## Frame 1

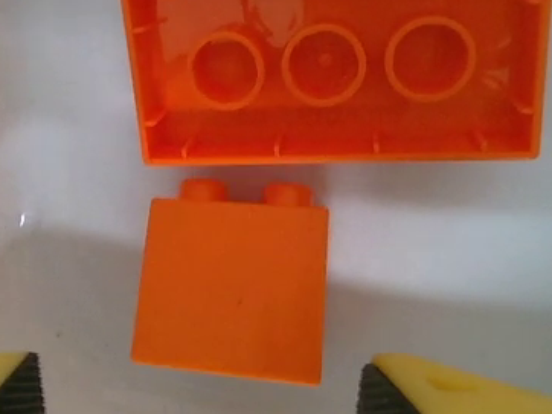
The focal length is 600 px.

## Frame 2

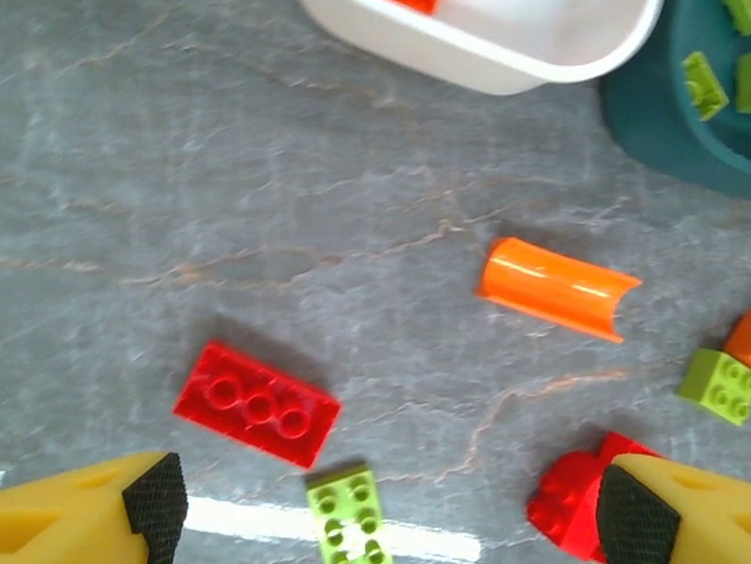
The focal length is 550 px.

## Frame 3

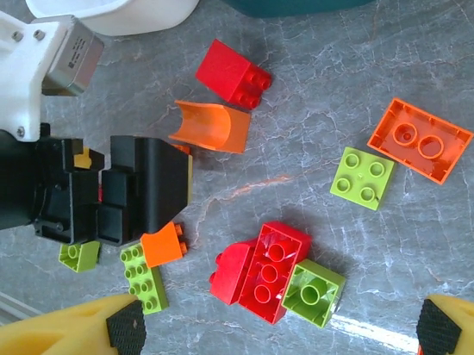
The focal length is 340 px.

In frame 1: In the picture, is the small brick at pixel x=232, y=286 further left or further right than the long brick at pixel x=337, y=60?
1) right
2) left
2
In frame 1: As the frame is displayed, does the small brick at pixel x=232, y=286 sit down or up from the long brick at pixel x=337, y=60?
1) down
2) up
1
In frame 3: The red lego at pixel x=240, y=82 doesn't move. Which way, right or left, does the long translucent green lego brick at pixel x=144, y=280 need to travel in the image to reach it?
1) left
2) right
2
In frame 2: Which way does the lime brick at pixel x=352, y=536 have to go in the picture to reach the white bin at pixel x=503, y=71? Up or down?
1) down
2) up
2
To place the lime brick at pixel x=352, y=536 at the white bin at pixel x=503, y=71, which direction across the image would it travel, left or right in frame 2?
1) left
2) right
2
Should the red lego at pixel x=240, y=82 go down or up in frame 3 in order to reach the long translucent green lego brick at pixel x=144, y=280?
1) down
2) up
1
